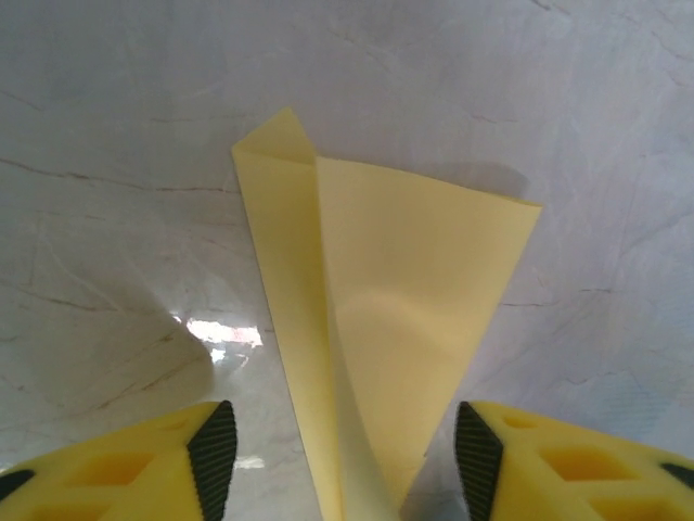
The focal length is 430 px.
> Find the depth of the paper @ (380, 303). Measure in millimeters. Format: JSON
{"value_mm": 111}
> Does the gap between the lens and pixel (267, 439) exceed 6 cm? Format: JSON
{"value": true}
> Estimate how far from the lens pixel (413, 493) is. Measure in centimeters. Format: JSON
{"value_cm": 16.8}
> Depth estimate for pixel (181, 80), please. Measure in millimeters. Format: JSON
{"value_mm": 69}
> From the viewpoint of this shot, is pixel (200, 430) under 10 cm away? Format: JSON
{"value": true}
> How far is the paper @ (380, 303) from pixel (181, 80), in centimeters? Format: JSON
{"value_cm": 6.9}
